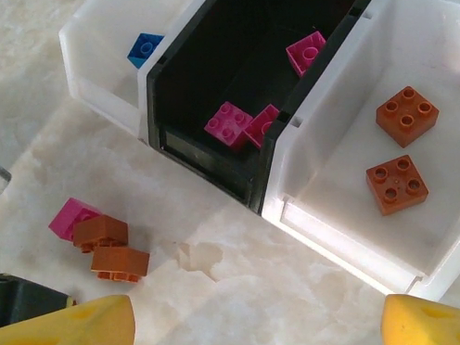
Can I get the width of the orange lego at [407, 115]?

about 36 mm

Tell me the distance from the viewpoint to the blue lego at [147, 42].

about 367 mm

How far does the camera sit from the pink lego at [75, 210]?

about 308 mm

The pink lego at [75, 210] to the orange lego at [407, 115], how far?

about 277 mm

